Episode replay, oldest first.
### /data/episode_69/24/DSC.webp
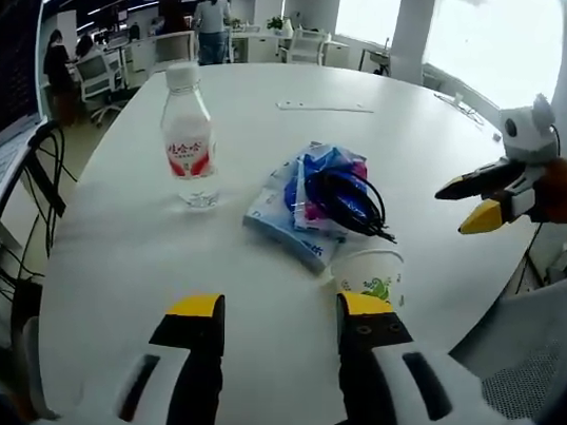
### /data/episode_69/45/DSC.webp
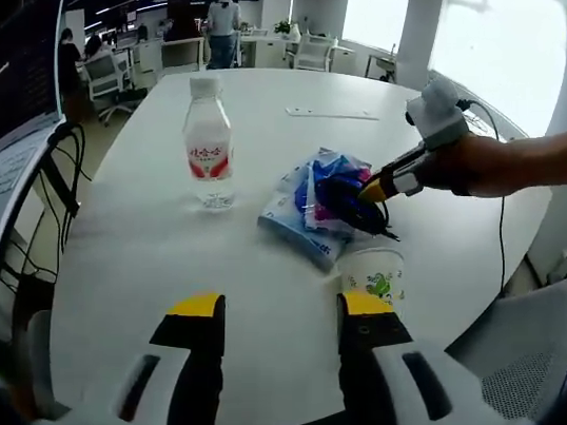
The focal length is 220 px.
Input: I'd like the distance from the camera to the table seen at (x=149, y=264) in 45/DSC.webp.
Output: 0.224 m
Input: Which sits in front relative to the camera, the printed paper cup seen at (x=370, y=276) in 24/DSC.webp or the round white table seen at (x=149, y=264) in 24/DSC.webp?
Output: the printed paper cup
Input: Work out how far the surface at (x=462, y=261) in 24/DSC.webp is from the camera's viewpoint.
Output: 0.249 m
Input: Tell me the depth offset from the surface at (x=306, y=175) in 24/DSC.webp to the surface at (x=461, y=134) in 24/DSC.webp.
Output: 0.338 m
